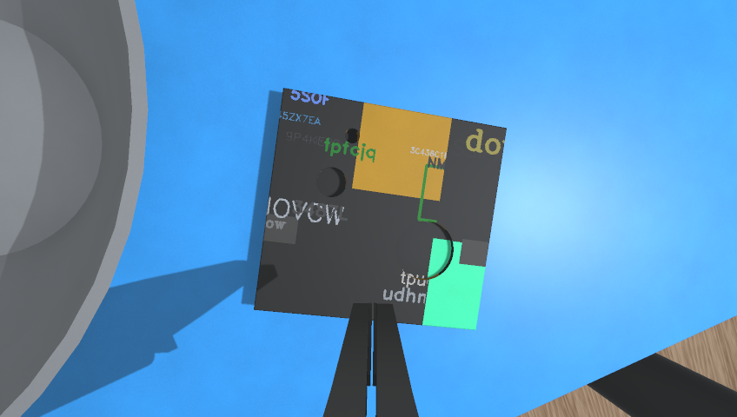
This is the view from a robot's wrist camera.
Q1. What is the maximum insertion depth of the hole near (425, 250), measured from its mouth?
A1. 4 mm

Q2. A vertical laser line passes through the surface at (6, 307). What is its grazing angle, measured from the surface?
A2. 32 degrees

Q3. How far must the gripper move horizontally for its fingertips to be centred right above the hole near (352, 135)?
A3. 73 mm

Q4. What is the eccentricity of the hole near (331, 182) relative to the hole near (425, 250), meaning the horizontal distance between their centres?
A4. 65 mm

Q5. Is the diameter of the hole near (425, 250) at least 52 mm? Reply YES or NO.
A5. NO

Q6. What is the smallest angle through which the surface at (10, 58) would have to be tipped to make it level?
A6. 0 degrees

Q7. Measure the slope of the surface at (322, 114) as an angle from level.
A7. 0 degrees

